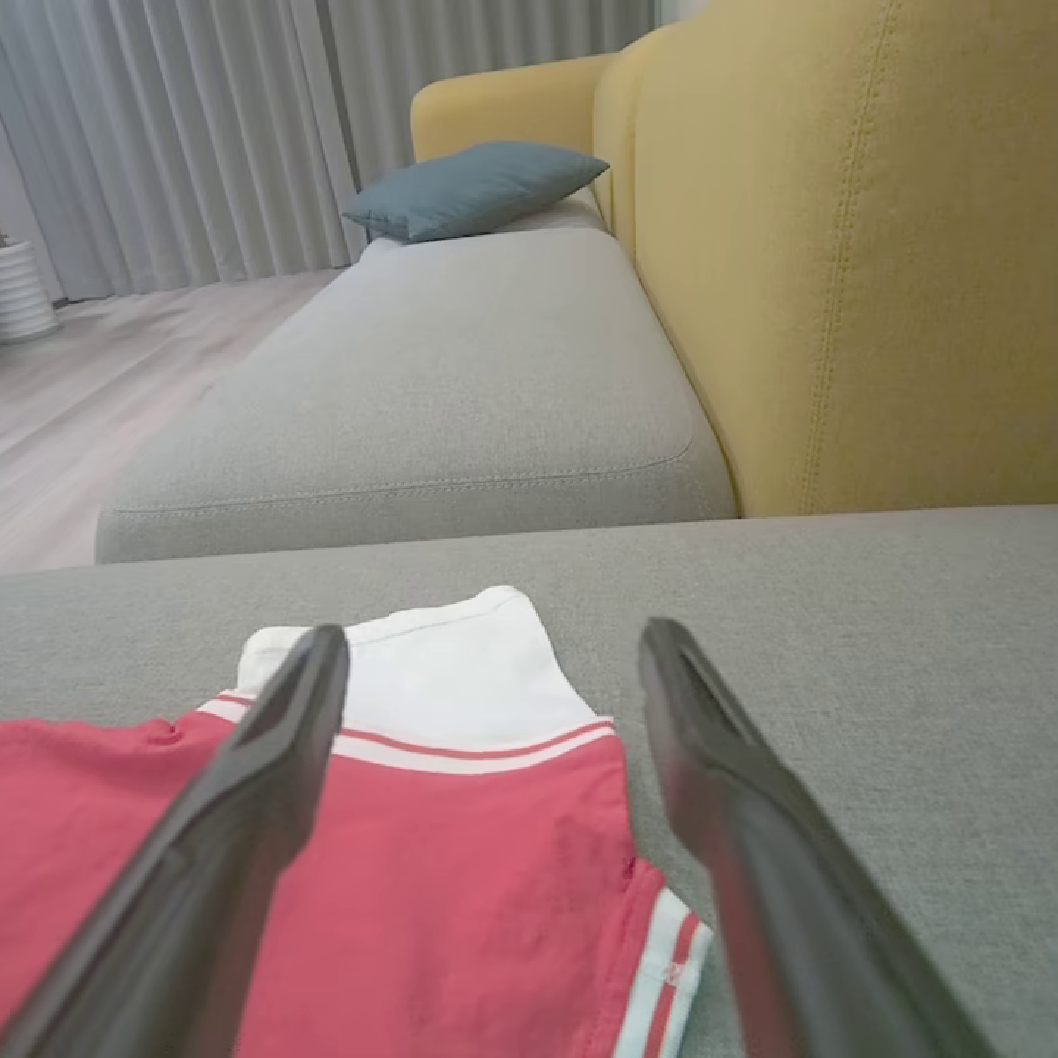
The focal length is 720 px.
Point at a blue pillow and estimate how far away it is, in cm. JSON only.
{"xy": [454, 196], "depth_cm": 149.9}
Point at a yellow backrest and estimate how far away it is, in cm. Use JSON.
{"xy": [983, 200], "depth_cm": 38.4}
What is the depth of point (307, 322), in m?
0.99
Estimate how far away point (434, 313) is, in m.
0.92
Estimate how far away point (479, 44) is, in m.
3.07
